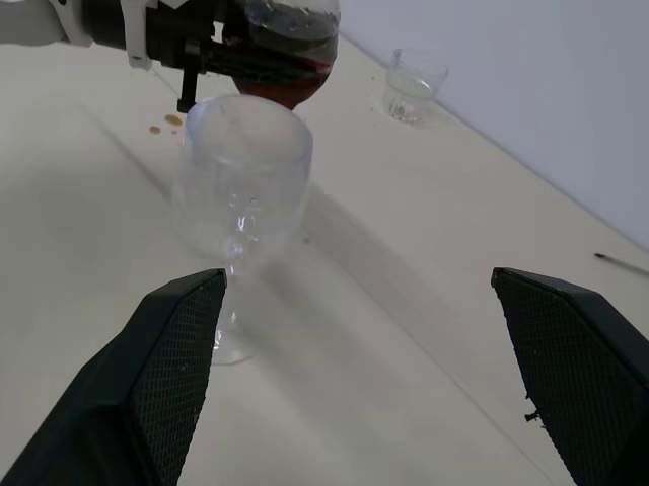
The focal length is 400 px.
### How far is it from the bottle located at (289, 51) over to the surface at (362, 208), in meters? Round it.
0.24 meters

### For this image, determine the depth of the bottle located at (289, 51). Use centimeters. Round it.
22 centimeters

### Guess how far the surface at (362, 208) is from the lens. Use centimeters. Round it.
44 centimeters

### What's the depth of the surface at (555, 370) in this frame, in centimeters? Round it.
8 centimeters

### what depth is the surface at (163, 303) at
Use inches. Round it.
3 inches

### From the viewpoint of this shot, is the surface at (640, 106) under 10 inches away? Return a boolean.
false

